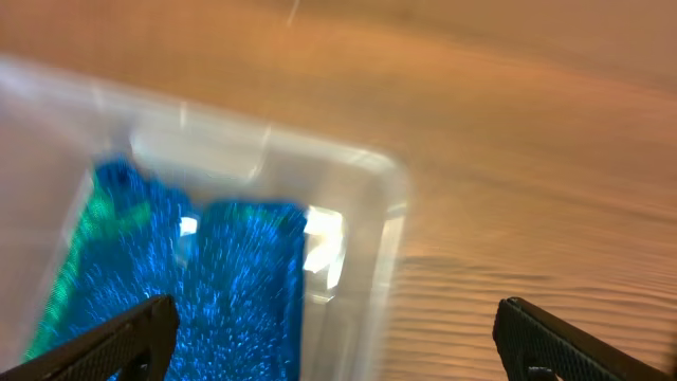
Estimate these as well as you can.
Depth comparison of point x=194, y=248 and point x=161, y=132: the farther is point x=161, y=132.
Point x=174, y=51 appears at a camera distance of 13.9 inches.
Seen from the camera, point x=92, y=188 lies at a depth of 10.4 inches.
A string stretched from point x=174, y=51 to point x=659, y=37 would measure 21.7 inches.
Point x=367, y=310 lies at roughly 12.1 inches from the camera.
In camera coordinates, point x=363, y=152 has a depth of 13.5 inches.
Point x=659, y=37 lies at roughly 15.8 inches from the camera.
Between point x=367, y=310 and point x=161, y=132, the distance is 10.1 inches.
